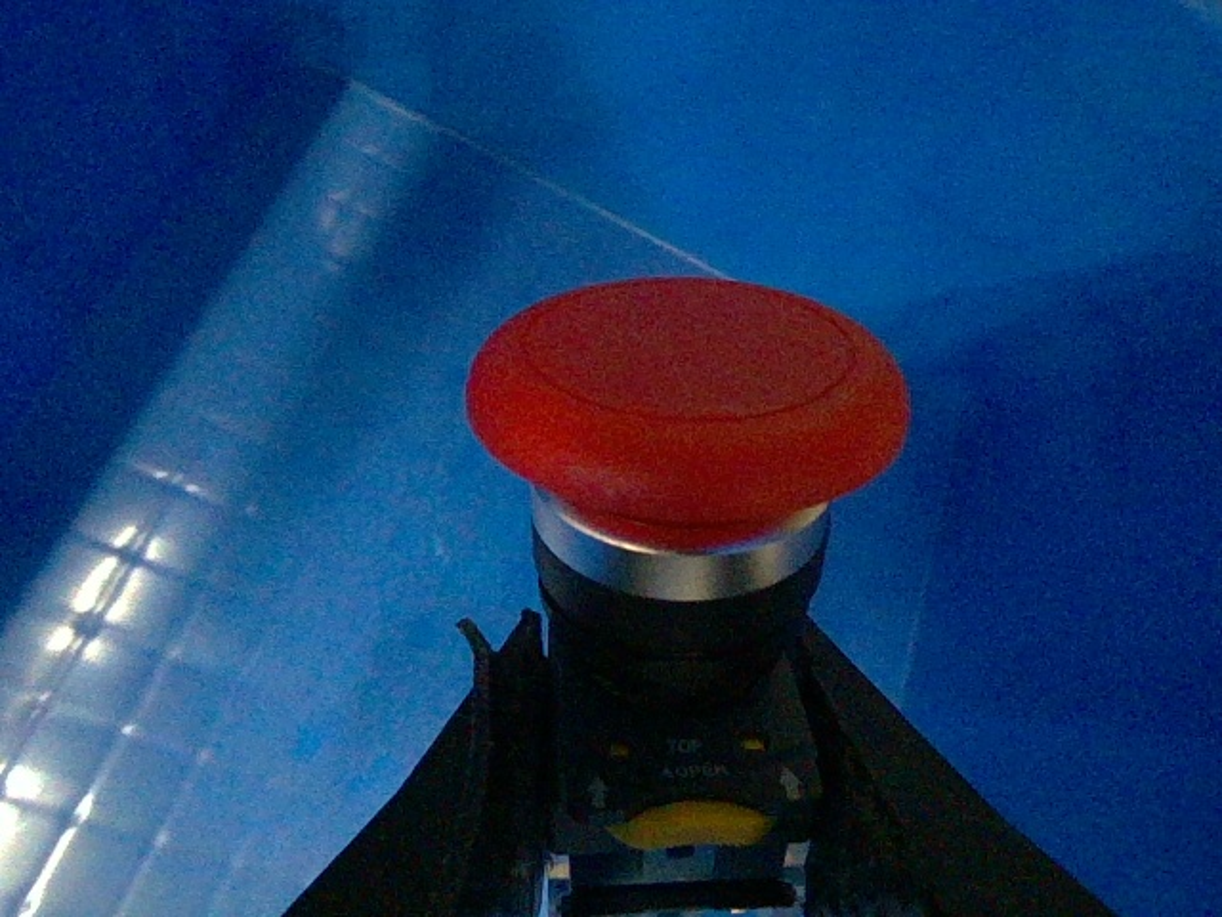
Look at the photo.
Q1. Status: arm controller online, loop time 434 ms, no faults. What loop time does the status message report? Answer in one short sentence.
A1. The reported loop time is 434 ms.

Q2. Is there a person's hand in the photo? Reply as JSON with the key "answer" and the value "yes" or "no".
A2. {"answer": "no"}

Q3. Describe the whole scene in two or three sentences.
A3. A red mushroom-shaped push button with a silver collar sits on a black body in the lower middle of the view, with dark angled pieces on either side. Behind it is a mostly plain blue background, with a bright, shiny reflection running along the left side. The picture is dim and grainy.

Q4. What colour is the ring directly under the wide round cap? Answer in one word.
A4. Silver

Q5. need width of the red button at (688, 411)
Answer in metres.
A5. 0.040 m

